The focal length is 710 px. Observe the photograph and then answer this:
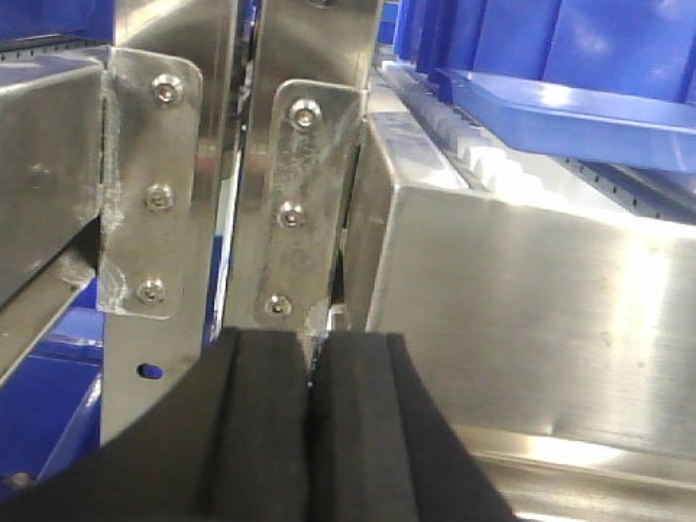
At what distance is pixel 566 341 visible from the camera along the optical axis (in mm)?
207

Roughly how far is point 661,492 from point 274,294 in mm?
178

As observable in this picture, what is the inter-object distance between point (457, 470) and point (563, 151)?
350mm

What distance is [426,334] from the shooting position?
0.696 feet

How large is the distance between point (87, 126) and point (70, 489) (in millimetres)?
240

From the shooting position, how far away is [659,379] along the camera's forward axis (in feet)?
0.702

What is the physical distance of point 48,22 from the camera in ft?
1.842

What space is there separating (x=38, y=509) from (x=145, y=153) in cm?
24.6

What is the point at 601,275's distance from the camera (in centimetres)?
20.8

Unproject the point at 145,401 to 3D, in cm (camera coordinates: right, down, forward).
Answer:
(-10.6, 7.4, 37.5)

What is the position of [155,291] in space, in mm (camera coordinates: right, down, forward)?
(-91, 14, 334)

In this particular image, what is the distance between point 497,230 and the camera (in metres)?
0.205

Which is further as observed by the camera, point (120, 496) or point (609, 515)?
point (609, 515)

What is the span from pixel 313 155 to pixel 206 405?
0.786ft

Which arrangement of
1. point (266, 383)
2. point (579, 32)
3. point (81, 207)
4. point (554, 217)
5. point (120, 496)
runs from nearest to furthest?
point (120, 496), point (266, 383), point (554, 217), point (81, 207), point (579, 32)

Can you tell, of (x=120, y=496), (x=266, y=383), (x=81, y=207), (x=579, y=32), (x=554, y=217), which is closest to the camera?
(x=120, y=496)

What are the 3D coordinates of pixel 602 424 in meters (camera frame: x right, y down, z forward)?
(0.073, 0.047, 0.218)

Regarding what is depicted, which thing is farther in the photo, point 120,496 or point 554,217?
point 554,217

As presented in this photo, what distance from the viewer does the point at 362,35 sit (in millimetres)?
298

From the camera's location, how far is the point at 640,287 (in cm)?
21.0

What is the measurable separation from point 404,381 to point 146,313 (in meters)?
0.264

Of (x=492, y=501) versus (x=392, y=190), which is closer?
(x=492, y=501)

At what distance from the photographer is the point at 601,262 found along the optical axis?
0.208m
